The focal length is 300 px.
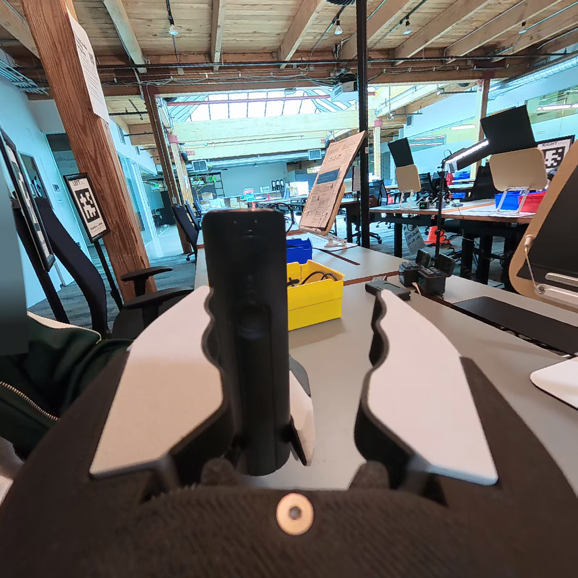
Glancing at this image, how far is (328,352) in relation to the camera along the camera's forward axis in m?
0.555

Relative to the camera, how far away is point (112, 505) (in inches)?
2.09

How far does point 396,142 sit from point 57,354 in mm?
2961

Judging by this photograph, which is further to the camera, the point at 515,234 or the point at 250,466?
the point at 515,234

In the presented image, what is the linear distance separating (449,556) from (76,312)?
4.079 m

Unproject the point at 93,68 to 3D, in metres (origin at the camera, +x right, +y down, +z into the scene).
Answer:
(-1.021, -1.153, 1.693)

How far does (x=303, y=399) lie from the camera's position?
0.763ft

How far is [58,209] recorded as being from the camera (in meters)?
5.040

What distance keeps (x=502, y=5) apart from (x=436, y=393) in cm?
754.5

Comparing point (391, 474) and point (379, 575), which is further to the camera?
point (391, 474)

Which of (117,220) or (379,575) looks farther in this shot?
(117,220)

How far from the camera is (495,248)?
342.4cm

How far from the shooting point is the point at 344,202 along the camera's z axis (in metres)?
4.509

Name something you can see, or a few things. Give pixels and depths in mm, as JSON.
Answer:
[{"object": "remote", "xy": [244, 296], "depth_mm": 163}]

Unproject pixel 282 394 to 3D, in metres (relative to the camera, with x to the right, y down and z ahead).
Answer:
(-0.003, 0.069, 0.192)

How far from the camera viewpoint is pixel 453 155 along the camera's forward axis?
6.897 ft

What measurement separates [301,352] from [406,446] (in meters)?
0.512

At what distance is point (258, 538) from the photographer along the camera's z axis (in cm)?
4.5
